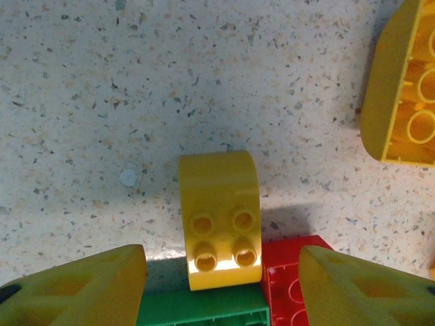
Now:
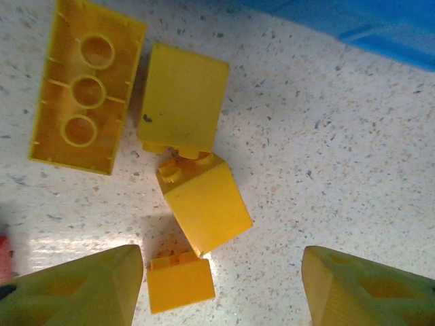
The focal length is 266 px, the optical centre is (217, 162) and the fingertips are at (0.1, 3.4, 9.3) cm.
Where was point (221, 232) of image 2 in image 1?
out of view
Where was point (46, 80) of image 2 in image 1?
[402, 81]
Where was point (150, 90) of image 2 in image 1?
out of view
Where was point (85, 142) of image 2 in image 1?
[427, 137]
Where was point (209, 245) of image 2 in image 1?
out of view
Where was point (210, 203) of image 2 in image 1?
out of view
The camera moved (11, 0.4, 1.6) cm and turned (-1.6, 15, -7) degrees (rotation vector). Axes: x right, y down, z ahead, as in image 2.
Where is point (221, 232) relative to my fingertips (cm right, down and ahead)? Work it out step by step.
Match in image 1: out of view, so can't triangulate
Estimated depth ≈ 12.7 cm
Right of the camera = (x - centre x) * depth / focal length = (221 - 217) * 12.7 / 266 = 0.2 cm
Down from the camera = (y - centre y) * depth / focal length = (232 - 162) * 12.7 / 266 = 3.3 cm
From the fingertips = (right, down, depth) - fingertips = (0.2, 3.3, 12.7) - (0.1, 3.4, 9.3) = (0.1, -0.1, 3.4) cm
Between the fingers? no
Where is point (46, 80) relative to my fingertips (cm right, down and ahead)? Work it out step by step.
Match in image 1: (402, 81)
Lens distortion: small
Without the rotation = (402, 81) rotated by (1.6, -15, 7) degrees = (321, 100)
Disparity in x = 321 - 46 = 275 px
Pixels from centre = 321 - 217 = 104 px
Depth = (focal length * move right - pixels from centre * move ahead) / disparity = (266 * 11 - 104 * 1.6) / 275 = (2926 - 166.4) / 275 = 2759.6 / 275 = 10.0 cm
Right of the camera = (x - centre x) * depth / focal length = (46 - 217) * 10.0 / 266 = -6.4 cm
Down from the camera = (y - centre y) * depth / focal length = (80 - 162) * 10.0 / 266 = -3.1 cm
From the fingertips = (right, down, depth) - fingertips = (-6.4, -3.1, 10.0) - (0.1, 3.4, 9.3) = (-6.5, -6.5, 0.7) cm
Between the fingers? no
